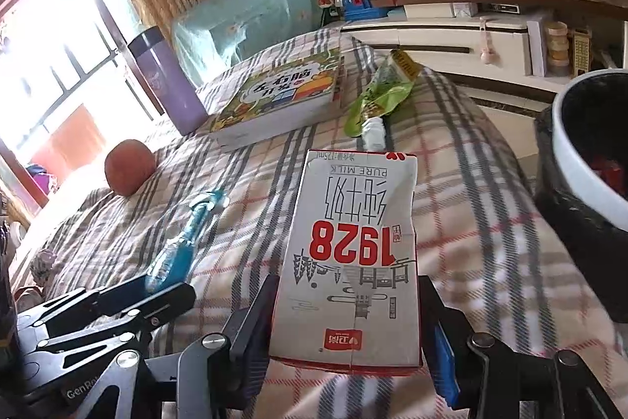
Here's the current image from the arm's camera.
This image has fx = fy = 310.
Camera-to-white box at (348, 291) range?
Answer:
About 0.10 metres
The white box at (348, 291) width?
Answer:
About 0.05 metres
